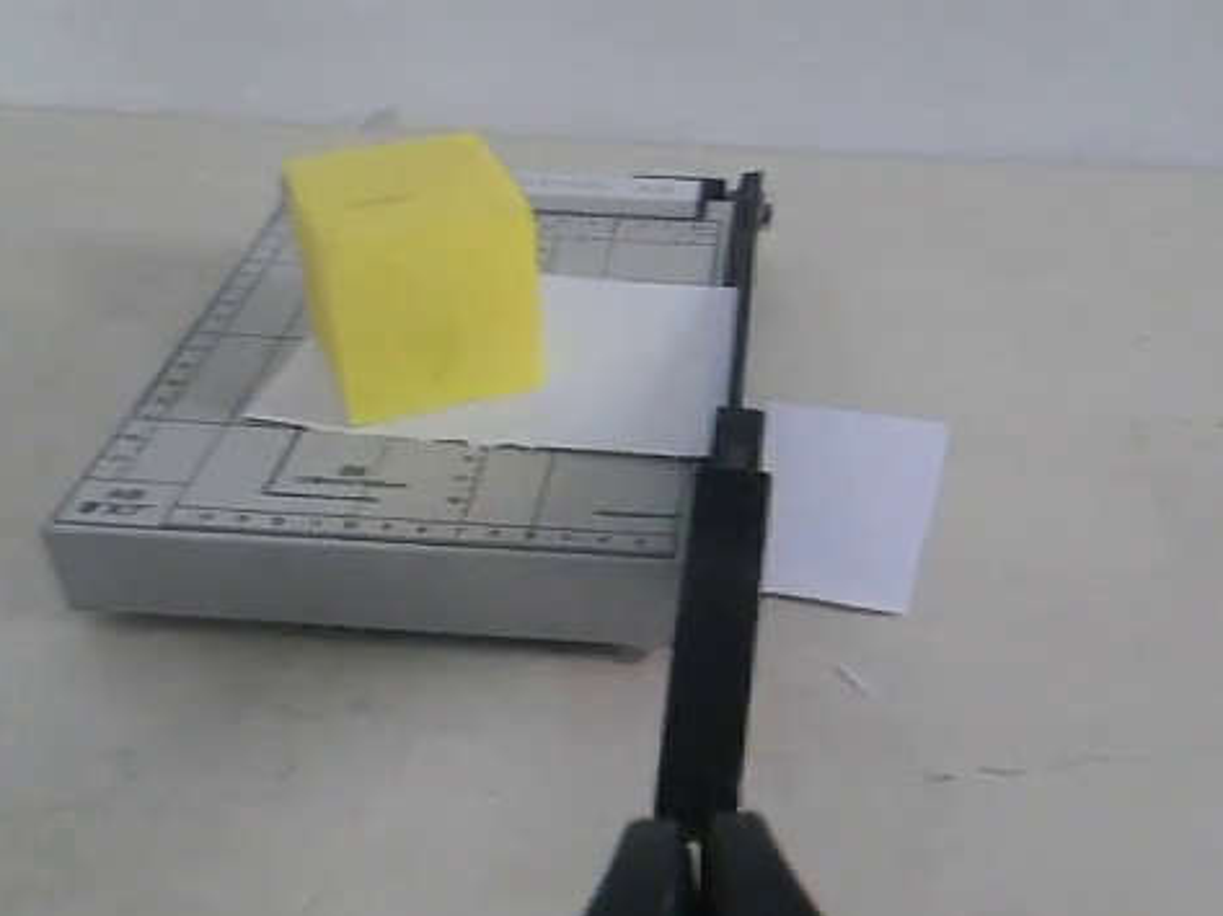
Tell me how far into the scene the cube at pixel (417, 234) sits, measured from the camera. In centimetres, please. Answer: The camera sees the cube at pixel (417, 234) at a depth of 36.1 cm.
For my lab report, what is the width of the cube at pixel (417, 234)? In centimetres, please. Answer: In reality, the cube at pixel (417, 234) is 6.7 cm wide.
